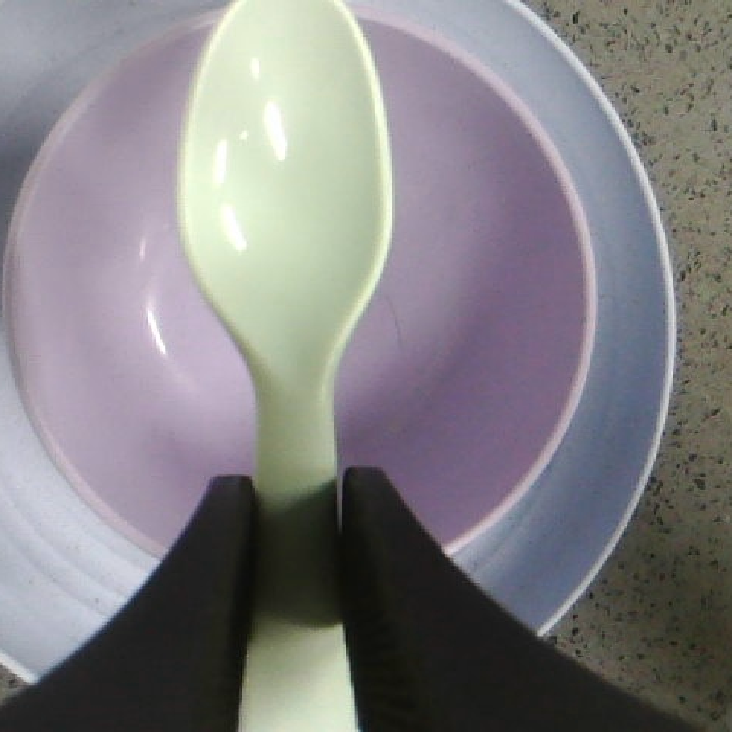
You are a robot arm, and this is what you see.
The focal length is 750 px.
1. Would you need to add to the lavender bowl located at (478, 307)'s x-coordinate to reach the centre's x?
No
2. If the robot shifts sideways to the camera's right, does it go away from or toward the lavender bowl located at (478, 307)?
Toward
